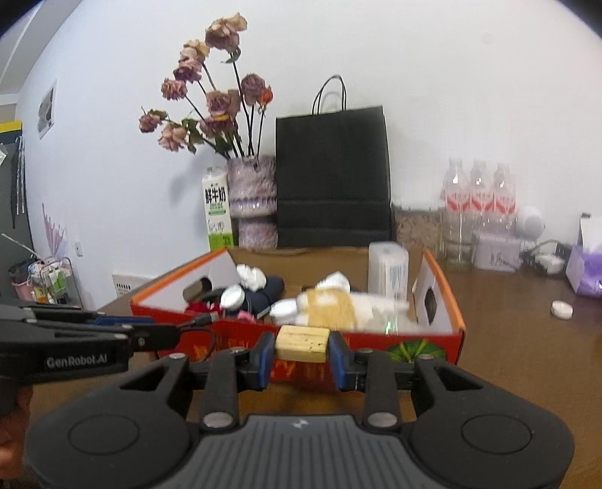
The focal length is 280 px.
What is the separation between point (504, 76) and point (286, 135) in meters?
0.596

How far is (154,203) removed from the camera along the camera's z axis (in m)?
0.938

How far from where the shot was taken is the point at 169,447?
0.043 metres

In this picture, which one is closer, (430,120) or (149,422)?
(149,422)

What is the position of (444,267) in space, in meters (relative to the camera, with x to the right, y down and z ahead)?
(0.289, -0.009, 0.519)

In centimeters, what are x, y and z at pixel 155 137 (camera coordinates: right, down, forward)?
(-53.9, -49.2, 84.3)

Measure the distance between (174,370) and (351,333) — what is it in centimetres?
14.9

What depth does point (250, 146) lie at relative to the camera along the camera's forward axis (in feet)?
1.999

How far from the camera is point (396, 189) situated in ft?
2.117

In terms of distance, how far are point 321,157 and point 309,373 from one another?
0.487 m

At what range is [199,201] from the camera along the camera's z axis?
86.2 cm

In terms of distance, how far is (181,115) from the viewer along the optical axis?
775 mm

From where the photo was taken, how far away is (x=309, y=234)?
2.096 ft

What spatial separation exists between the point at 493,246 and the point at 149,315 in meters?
0.608

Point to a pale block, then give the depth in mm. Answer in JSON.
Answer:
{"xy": [303, 343], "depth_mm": 131}

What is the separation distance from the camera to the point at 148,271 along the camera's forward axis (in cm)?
107.2

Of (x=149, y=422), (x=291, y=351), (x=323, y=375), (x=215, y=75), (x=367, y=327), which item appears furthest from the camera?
(x=215, y=75)

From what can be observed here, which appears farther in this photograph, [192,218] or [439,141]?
[192,218]
